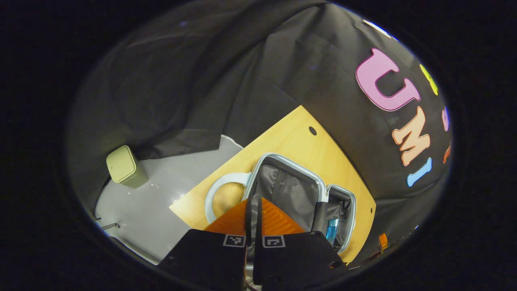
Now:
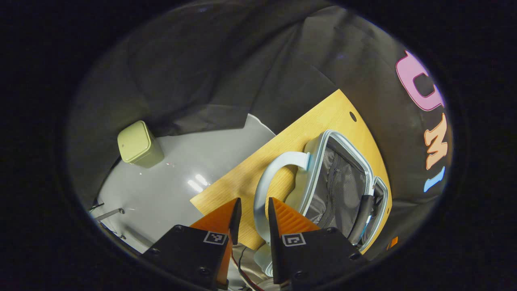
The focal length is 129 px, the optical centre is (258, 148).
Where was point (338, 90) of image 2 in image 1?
[300, 107]
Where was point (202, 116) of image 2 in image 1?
[179, 139]
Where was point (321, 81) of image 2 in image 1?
[283, 99]
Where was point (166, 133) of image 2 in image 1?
[148, 156]
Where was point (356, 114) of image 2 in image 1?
[317, 128]
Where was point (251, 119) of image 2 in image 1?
[226, 139]
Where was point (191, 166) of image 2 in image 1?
[173, 186]
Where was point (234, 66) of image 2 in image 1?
[202, 94]
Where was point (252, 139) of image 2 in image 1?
[227, 158]
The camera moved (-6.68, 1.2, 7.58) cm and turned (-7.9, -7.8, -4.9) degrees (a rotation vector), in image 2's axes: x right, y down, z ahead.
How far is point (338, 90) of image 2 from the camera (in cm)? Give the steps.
In image 1: (300, 107)
Lens distortion: too large to triangulate
Depth by eye ≈ 48.4 cm
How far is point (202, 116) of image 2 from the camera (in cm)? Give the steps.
In image 1: (179, 139)
Lens distortion: too large to triangulate
Depth by eye ≈ 70.5 cm
